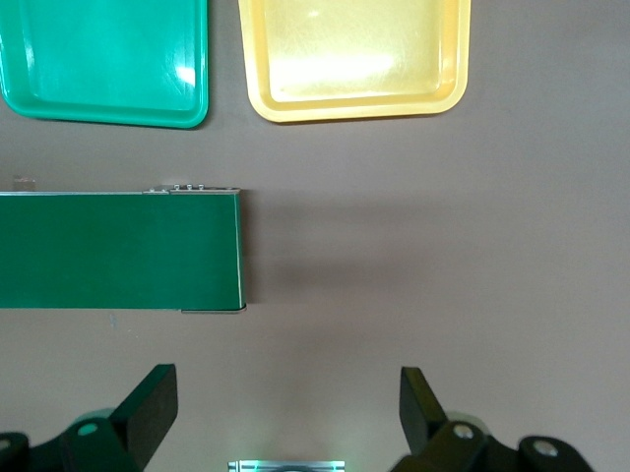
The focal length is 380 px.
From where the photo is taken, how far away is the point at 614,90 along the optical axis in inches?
18.91

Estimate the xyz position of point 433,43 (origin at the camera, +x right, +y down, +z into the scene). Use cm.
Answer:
(14.3, -24.0, 46.7)

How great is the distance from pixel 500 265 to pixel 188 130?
469 mm

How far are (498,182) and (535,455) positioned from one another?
0.48 meters

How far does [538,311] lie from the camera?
0.56m

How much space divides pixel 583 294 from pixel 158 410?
2.014 ft

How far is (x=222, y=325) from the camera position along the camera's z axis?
1.876ft

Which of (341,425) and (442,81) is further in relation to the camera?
(341,425)

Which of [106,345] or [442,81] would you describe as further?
[106,345]

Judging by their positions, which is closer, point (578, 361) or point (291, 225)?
point (291, 225)

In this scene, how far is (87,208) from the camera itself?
45.2cm

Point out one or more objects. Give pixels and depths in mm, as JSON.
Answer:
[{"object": "long dark-green conveyor", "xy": [119, 251], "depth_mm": 466}, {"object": "yellow tray", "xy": [354, 59], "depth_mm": 473}]

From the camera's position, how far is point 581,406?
60.5cm

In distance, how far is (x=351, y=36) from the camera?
0.47 m

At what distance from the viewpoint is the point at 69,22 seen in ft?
1.52

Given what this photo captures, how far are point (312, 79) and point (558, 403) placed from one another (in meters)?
0.62

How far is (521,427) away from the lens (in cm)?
61.7

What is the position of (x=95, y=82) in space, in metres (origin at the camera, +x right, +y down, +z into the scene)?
(-0.282, -0.198, 0.480)
